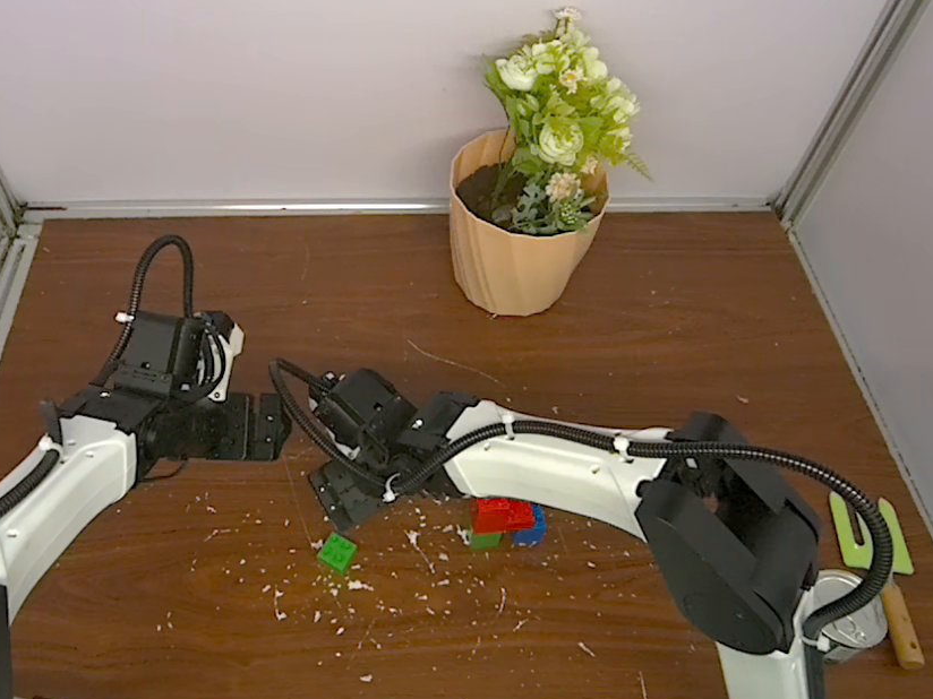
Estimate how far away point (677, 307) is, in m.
1.131
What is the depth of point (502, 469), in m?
0.608
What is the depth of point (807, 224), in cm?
124.3
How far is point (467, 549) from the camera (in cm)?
90.2
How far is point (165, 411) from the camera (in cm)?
67.3
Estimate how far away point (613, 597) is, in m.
0.870
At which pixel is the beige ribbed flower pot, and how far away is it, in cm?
(504, 272), 100.3 cm
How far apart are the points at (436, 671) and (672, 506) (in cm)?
42.8
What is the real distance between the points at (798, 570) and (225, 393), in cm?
50.3
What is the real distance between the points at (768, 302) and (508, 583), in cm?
56.0
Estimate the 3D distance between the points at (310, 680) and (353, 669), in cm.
4.4
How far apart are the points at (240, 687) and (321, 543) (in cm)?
16.4
